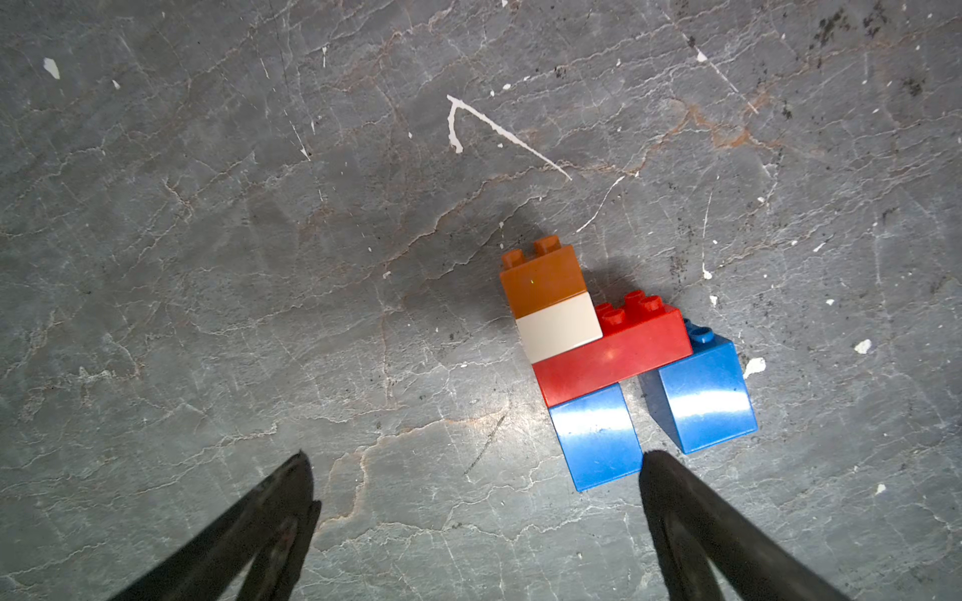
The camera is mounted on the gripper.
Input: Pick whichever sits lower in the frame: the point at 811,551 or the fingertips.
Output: the point at 811,551
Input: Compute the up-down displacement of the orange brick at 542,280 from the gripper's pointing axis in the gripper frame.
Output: 3.0 cm up
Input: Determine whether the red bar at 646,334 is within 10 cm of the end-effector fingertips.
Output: yes
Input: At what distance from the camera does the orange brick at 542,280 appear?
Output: about 13.5 cm
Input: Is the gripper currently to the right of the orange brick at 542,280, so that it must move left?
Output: no
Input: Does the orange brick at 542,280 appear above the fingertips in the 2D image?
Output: yes
